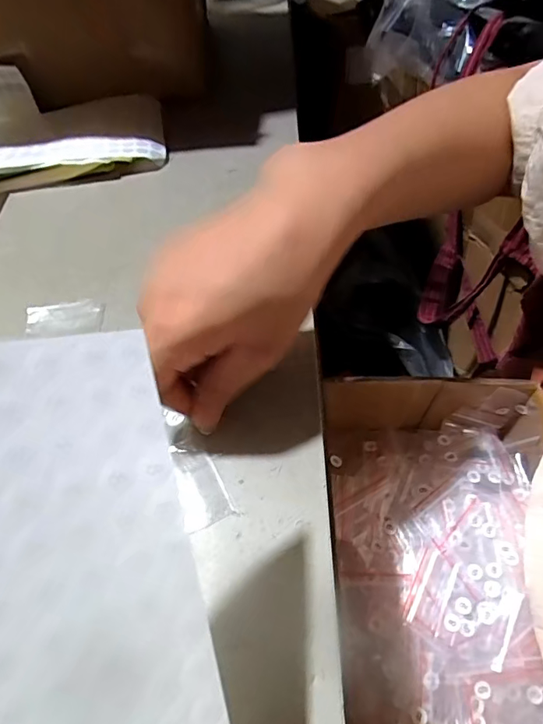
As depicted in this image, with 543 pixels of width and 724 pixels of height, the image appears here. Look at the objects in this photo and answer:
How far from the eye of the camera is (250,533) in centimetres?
22.6

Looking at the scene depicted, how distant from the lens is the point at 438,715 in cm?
27.3

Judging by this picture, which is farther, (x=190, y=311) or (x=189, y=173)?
(x=189, y=173)

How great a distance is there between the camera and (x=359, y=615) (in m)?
0.303

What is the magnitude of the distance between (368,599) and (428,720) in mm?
76

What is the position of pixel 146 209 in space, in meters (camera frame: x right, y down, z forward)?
(-0.098, -0.121, 0.400)

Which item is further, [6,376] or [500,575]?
[500,575]

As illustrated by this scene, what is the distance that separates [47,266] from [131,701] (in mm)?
320

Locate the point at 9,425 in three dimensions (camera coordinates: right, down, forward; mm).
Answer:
(-68, 17, 129)

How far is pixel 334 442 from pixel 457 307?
13.25 inches

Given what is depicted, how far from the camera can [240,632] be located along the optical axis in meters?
0.198

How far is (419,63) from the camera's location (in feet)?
1.853

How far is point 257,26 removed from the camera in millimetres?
676

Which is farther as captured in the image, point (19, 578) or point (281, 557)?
point (281, 557)

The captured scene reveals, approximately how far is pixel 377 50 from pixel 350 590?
0.642 m

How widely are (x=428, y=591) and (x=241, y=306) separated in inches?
9.39

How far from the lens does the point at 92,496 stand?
135mm

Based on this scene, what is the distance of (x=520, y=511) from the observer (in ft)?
1.072

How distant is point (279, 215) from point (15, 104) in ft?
1.361

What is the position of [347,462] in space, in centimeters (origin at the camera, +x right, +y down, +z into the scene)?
(6.3, 8.2, 36.9)

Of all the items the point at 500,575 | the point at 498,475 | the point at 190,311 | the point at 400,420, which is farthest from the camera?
the point at 400,420

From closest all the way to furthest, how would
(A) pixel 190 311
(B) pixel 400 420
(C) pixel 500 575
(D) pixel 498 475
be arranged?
(A) pixel 190 311 → (C) pixel 500 575 → (D) pixel 498 475 → (B) pixel 400 420

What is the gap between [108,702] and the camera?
12.2cm
